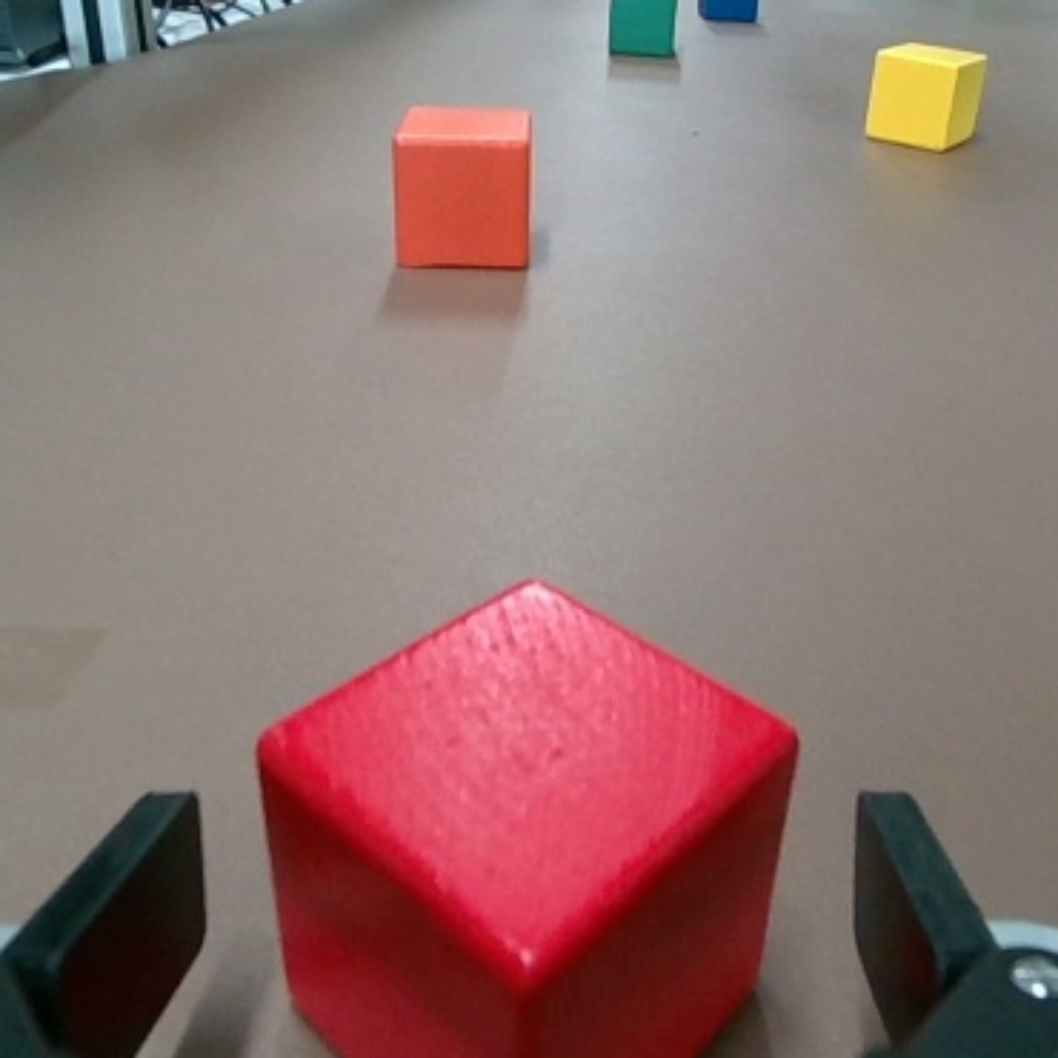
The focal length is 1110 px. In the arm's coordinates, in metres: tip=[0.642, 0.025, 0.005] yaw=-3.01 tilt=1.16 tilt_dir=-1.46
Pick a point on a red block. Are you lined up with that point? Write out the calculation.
Red block: pixel (527, 847)
Going straight down, the gripper lands at: (531, 820)
Gap right in the image ~ 0.002 m
Gap up in the image ~ -0.036 m
Image right, in the arm's axes = (cos(yaw), sin(yaw)) = (cos(-3.01), sin(-3.01)) = (-0.991, -0.131)
Image up, in the arm's axes = (-sin(yaw), cos(yaw)) = (0.131, -0.991)
Move = gap right * image right + gap up * image up = 0.002 * (-0.991, -0.131) + (-0.036) * (0.131, -0.991) = (-0.007, 0.035) m
Target = tip + move = (0.642, 0.025) + (-0.007, 0.035) = (0.635, 0.060) m
Length of the move = sqrt((-0.007)**2 + 0.035**2) = 0.036 m
Lined up (within 0.02 m)? 0.036 >= 0.02, so no
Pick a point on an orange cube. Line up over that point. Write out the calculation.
Orange cube: pixel (464, 181)
Going straight down, the gripper lands at: (531, 820)
Gap right in the image ~ -0.038 m
Gap up in the image ~ 0.275 m
Image right, in the arm's axes = (cos(yaw), sin(yaw)) = (cos(-3.01), sin(-3.01)) = (-0.991, -0.131)
Image up, in the arm's axes = (-sin(yaw), cos(yaw)) = (0.131, -0.991)
Move = gap right * image right + gap up * image up = -0.038 * (-0.991, -0.131) + 0.275 * (0.131, -0.991) = (0.074, -0.268) m
Target = tip + move = (0.642, 0.025) + (0.074, -0.268) = (0.716, -0.243) m
Length of the move = sqrt(0.074**2 + (-0.268)**2) = 0.278 m
Lined up to begin with (within 0.02 m)? 0.278 >= 0.02, so no
